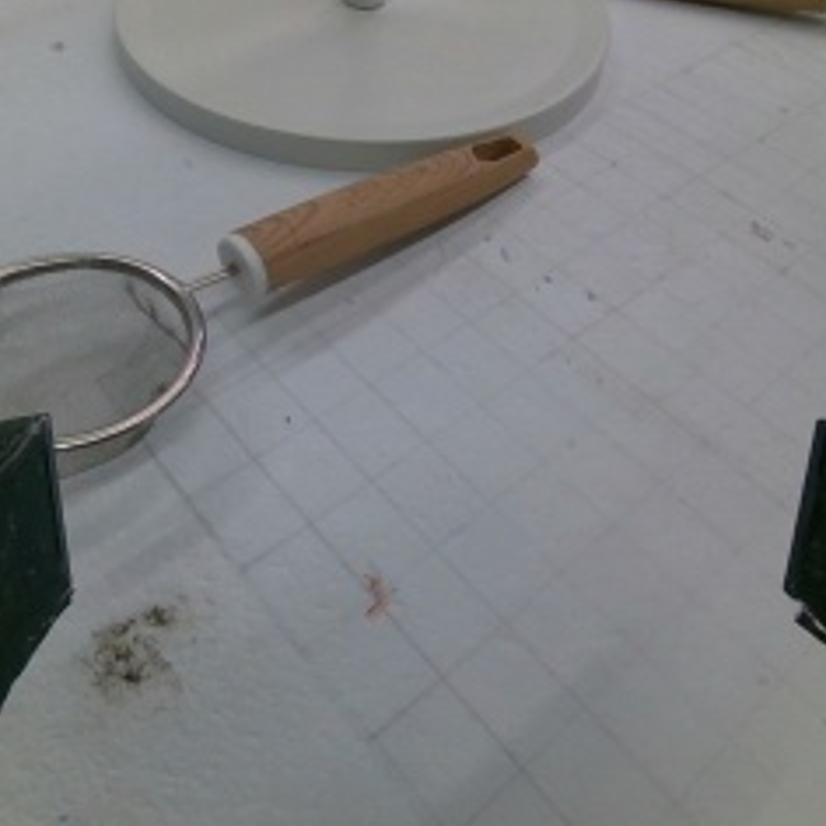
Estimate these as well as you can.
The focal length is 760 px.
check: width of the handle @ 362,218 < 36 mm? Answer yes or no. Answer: Yes.
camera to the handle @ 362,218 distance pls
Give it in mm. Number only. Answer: 224
